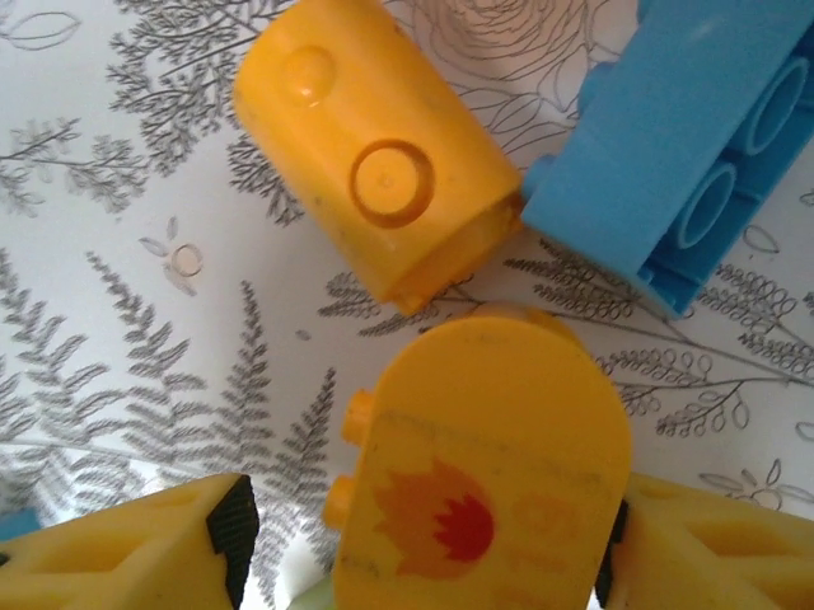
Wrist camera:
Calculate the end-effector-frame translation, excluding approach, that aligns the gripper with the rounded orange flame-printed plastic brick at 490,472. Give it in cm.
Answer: Right: 1.0cm, up: 1.9cm.
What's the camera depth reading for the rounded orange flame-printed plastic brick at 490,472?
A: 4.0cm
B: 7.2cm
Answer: B: 7.2cm
